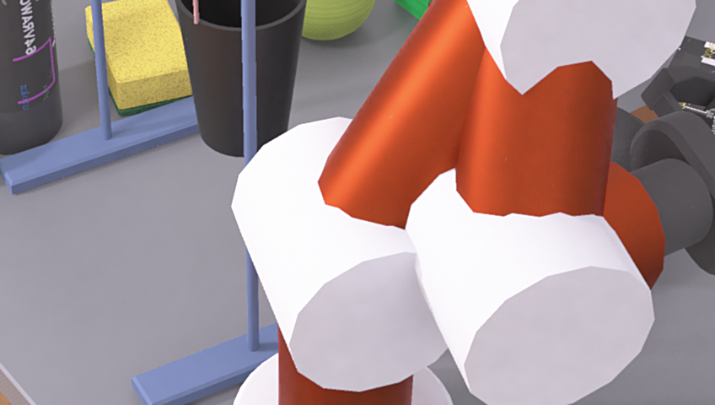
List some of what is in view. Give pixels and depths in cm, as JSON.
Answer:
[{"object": "cup", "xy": [224, 67], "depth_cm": 120.8}]

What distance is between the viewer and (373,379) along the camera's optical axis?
111.7 centimetres

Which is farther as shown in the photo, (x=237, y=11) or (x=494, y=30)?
(x=237, y=11)

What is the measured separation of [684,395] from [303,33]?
42.9 cm

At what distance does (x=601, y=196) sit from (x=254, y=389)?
0.299 m

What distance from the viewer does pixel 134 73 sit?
4.785 ft

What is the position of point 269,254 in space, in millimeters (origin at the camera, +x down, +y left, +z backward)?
(29, 49, -1098)

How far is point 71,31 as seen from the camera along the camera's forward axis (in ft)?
5.082

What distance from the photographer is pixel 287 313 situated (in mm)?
1076

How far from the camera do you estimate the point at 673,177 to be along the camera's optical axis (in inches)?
43.62

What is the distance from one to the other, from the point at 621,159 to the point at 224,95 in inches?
13.11

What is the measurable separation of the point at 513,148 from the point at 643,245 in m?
0.102

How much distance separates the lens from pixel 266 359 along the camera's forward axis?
1.287 metres

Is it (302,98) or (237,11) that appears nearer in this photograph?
(237,11)

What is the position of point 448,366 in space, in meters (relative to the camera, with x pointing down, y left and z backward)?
(0.107, -0.059, -1.302)

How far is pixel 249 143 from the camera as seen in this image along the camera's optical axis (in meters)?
1.169

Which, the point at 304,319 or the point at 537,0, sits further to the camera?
the point at 304,319

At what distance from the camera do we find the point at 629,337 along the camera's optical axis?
104.0cm
